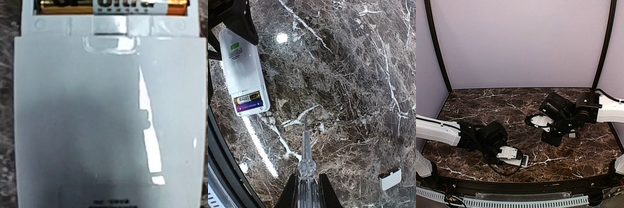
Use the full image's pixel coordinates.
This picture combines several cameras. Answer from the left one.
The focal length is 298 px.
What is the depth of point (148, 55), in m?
0.08
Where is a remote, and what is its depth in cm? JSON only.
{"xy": [109, 119], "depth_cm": 7.9}
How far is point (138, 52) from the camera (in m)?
0.08
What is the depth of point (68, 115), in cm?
8.0
